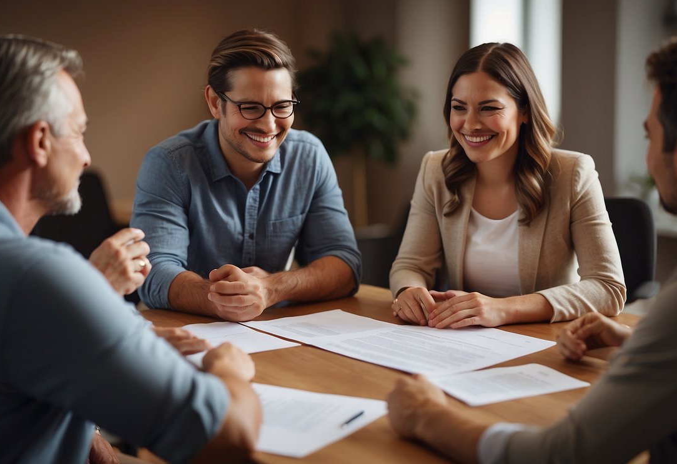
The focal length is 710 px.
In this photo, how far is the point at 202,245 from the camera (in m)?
2.17

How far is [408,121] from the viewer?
546 cm

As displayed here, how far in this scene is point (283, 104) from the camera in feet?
6.85

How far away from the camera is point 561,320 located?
1787 millimetres

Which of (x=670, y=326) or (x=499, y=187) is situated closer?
(x=670, y=326)

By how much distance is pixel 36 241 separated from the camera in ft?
3.39

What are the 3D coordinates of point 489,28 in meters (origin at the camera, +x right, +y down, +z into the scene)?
(1.10, -1.49, 5.18)

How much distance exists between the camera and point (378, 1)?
18.7 feet

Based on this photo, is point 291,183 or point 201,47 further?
point 201,47

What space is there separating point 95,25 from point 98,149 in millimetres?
879

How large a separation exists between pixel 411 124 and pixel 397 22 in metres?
0.80

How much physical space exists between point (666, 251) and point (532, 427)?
3.75 meters

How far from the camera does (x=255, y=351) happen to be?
1553 mm

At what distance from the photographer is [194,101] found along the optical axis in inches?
219

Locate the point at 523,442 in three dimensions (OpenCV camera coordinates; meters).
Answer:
(0.25, 0.29, 0.98)

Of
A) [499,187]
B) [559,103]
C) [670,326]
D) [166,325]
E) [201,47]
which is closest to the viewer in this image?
[670,326]

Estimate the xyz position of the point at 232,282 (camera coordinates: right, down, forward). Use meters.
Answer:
(-0.27, 0.13, 1.82)

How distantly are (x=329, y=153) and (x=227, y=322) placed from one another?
3.60 metres

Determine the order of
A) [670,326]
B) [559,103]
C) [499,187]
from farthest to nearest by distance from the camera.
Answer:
[559,103]
[499,187]
[670,326]

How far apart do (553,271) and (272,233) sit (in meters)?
0.84

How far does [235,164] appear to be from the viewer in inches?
86.3

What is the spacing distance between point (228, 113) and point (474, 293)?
0.90m

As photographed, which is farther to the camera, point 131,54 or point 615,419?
point 131,54
